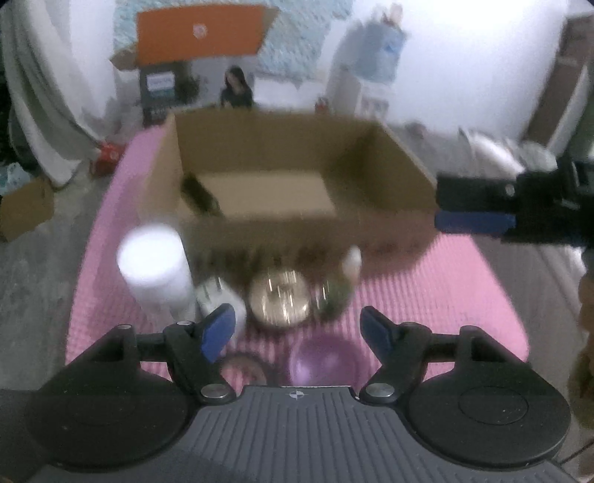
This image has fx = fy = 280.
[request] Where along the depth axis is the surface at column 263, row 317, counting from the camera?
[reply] 23.5 centimetres
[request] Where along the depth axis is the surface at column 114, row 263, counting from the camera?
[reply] 28.5 centimetres
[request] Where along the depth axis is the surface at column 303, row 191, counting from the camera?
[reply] 41.8 centimetres
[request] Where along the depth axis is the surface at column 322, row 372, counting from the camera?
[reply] 23.8 centimetres
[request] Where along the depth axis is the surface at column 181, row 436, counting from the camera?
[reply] 4.2 centimetres
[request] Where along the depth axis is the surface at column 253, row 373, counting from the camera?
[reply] 23.1 centimetres
